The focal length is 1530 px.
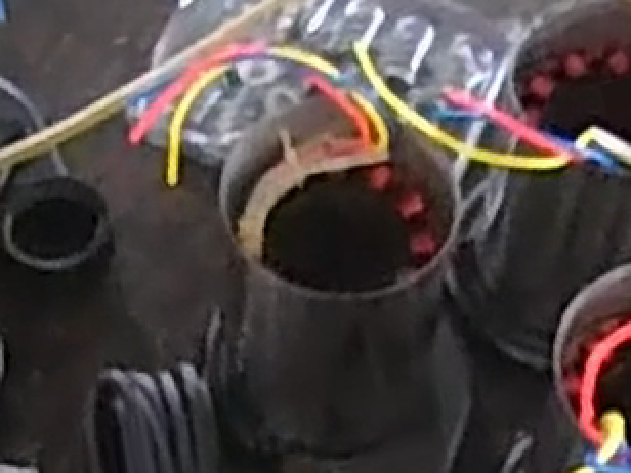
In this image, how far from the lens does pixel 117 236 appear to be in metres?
0.781

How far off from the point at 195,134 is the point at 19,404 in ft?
0.568

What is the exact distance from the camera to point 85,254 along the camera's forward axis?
2.444 feet

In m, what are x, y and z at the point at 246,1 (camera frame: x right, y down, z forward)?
(-0.037, -0.130, 0.837)

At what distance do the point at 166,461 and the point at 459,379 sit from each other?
0.145m

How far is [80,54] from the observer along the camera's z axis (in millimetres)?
858

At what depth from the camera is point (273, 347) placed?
64.7 centimetres

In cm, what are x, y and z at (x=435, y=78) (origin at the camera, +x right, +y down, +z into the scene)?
(6.4, -8.5, 83.0)

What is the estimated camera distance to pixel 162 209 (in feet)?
2.594

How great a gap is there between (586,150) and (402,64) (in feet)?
0.763

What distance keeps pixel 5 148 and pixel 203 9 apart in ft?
0.460

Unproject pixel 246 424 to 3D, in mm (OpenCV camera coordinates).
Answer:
(-31, 85, 700)

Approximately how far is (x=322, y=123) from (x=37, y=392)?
0.203m

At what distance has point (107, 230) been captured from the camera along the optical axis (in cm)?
75.0

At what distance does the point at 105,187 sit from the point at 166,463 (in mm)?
178

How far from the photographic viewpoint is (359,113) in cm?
62.0

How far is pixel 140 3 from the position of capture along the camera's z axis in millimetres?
874

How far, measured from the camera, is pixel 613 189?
25.80 inches
